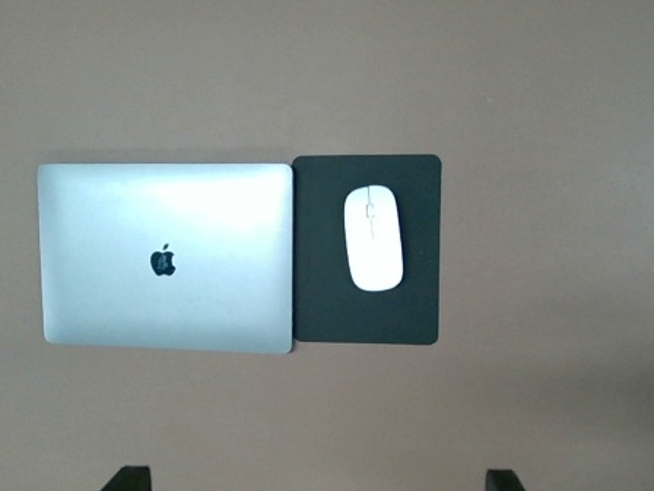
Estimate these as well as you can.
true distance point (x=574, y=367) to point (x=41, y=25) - 28.2 inches
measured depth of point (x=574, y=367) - 23.6 inches
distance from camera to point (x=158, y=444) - 26.6 inches
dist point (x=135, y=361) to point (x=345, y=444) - 10.6 inches
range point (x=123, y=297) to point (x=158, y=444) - 7.2 inches
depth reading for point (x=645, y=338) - 23.1 inches
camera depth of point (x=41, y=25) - 26.7 inches
